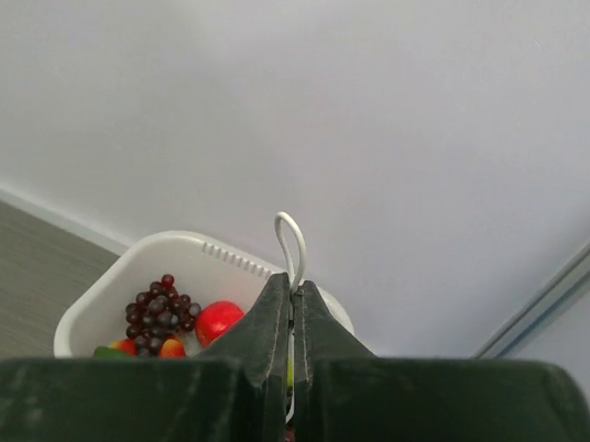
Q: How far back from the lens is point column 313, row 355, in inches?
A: about 3.2 in
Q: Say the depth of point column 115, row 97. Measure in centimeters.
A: about 64.2 cm
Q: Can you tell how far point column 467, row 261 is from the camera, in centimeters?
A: about 62.2 cm
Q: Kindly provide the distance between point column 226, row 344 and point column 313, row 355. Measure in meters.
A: about 0.018 m
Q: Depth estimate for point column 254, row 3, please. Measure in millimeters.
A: about 517 mm
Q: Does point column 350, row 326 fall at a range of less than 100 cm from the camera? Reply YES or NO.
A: YES
